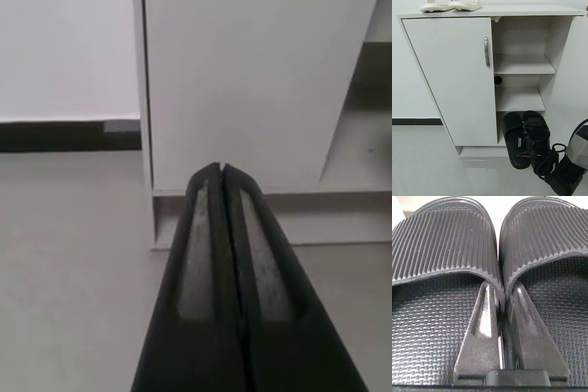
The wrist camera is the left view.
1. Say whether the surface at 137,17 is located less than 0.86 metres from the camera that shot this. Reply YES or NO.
YES.
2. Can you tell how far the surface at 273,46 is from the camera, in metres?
Roughly 0.44 metres.
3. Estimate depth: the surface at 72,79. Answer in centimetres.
Roughly 69 centimetres.
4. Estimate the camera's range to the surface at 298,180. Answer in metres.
Roughly 0.58 metres.
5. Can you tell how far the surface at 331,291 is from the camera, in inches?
Roughly 25 inches.
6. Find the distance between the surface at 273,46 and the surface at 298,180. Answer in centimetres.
Roughly 19 centimetres.
